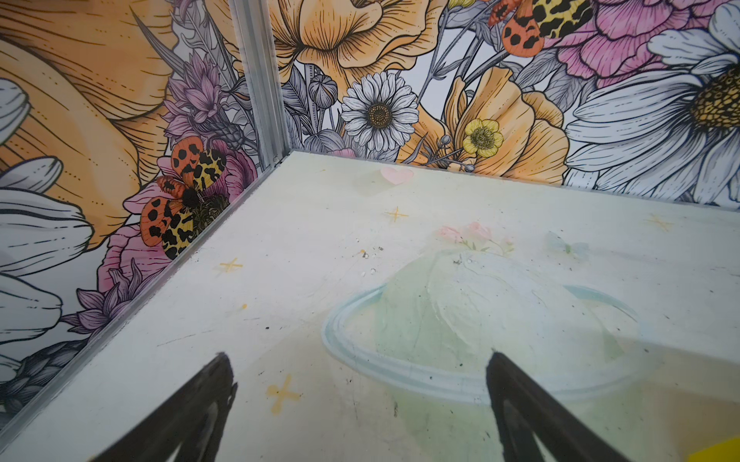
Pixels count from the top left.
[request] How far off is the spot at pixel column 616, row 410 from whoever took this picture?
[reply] Roughly 18.0 centimetres
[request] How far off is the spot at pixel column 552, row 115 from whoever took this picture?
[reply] Roughly 37.7 centimetres
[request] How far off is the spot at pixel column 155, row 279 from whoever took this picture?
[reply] Roughly 31.9 centimetres
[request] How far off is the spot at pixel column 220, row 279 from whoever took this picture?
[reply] Roughly 26.3 centimetres
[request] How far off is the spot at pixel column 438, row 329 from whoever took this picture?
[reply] Roughly 22.3 centimetres
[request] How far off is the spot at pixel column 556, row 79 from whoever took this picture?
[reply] Roughly 35.2 centimetres
